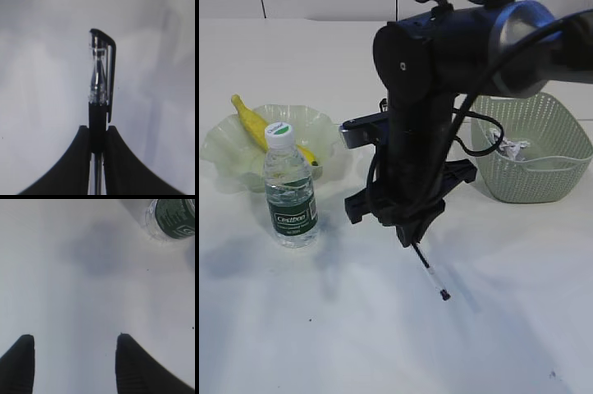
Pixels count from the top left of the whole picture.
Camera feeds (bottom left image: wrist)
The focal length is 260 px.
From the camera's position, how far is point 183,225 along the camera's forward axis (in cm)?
26.8

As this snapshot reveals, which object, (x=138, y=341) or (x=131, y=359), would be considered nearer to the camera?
(x=131, y=359)

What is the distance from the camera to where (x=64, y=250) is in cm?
29.9

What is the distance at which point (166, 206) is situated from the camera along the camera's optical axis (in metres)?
0.274

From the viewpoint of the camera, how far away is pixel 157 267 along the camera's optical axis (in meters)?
0.330

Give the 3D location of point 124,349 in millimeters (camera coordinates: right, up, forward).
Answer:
(10, -21, 105)

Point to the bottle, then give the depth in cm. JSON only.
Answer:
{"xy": [191, 205], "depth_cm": 24.2}

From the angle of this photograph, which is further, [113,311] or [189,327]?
[189,327]

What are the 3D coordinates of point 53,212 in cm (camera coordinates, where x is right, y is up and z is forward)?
(-5.2, 9.8, 29.5)

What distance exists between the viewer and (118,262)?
0.317 meters

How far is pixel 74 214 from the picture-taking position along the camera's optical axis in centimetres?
30.2

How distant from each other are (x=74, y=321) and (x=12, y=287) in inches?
3.23

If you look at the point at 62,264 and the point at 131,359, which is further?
the point at 62,264

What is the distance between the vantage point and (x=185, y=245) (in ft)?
1.118

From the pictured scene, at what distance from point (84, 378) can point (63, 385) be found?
0.027 metres

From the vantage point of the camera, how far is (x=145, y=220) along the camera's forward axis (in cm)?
32.5

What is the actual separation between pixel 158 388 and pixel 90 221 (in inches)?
10.16

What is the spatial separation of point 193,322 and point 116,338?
10.4cm
